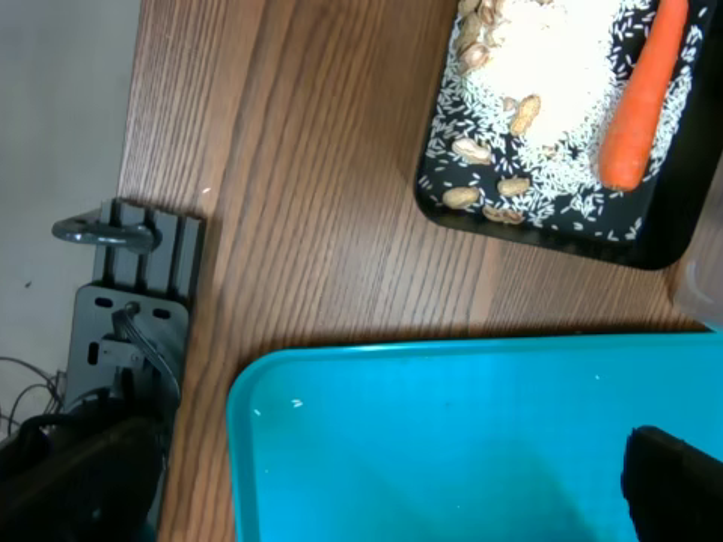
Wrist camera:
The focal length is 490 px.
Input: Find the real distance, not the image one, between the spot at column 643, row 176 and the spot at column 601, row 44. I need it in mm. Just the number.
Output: 95
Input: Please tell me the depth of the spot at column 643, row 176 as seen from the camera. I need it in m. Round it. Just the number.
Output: 0.33
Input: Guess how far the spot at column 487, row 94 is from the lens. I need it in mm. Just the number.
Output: 314
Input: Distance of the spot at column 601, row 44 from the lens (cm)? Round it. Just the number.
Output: 31
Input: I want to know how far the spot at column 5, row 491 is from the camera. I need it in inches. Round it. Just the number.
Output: 3
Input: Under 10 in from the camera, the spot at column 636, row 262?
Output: No.
